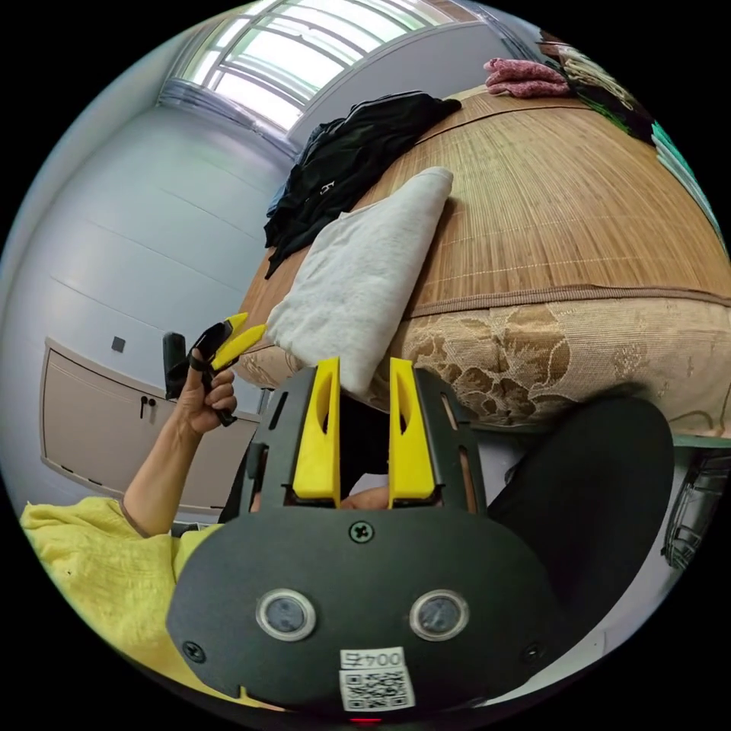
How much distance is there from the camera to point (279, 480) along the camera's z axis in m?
0.06

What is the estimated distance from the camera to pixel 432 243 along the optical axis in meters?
0.29

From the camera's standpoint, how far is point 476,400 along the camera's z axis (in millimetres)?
245

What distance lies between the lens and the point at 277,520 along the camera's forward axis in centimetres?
4.6

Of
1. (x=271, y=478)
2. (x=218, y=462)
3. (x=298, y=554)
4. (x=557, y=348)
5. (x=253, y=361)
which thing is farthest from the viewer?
(x=218, y=462)

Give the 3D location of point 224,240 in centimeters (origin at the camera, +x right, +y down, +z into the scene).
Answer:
(-137.1, -124.2, 153.1)

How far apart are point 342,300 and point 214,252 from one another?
207.8cm

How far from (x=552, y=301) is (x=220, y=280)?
221.6 cm

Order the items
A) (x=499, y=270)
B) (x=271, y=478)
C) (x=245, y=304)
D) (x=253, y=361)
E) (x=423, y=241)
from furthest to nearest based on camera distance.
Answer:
(x=245, y=304) > (x=253, y=361) > (x=423, y=241) > (x=499, y=270) > (x=271, y=478)

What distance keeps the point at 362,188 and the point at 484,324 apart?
70.5cm

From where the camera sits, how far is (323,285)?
0.37m

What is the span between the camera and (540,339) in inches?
6.36

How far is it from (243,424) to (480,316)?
7.148 feet

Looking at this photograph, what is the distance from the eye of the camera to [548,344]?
0.513 ft

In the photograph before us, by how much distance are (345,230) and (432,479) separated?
553 millimetres

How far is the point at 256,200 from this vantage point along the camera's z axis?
168.9cm

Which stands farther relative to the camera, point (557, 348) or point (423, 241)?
point (423, 241)

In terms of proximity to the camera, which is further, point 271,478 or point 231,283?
point 231,283

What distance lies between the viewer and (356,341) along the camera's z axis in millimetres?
251

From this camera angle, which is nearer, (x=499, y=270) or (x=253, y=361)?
(x=499, y=270)

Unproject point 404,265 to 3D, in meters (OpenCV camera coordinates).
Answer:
(0.049, -0.136, 0.254)

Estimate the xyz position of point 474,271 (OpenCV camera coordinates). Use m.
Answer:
(0.133, -0.121, 0.225)

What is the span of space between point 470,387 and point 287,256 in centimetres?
104.7
